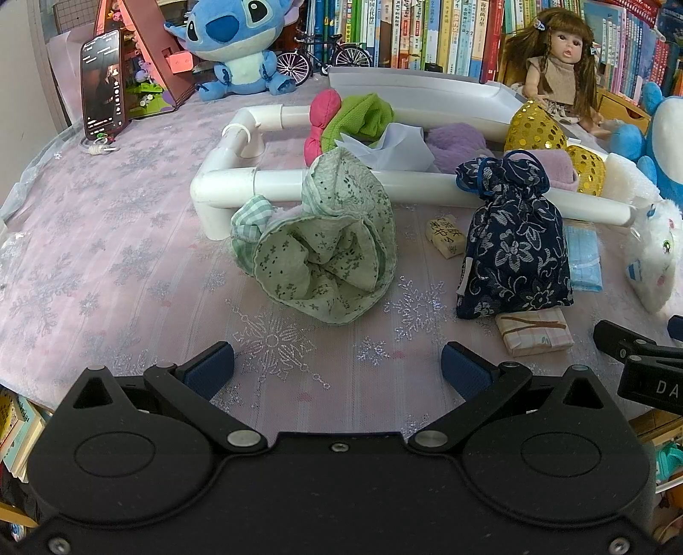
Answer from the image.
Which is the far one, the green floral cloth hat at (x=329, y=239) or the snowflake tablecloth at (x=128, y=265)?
snowflake tablecloth
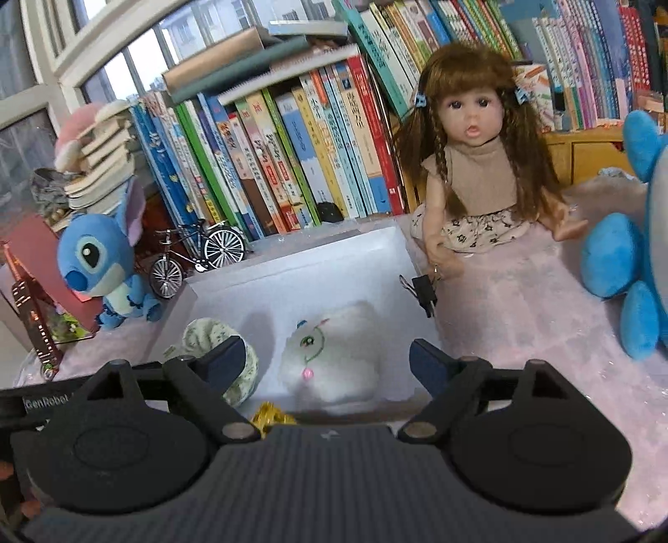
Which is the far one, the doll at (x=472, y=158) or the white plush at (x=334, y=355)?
doll
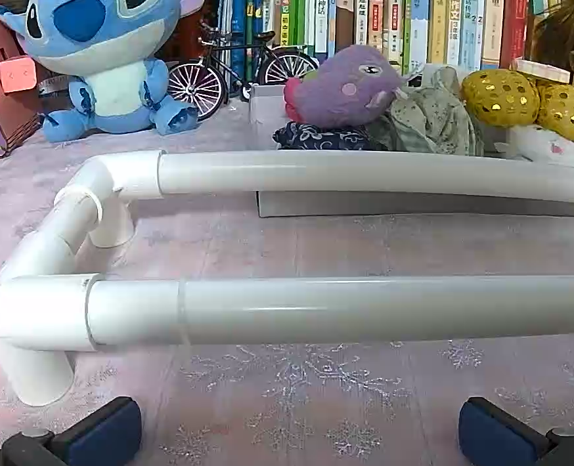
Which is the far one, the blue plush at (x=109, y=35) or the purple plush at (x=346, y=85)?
blue plush
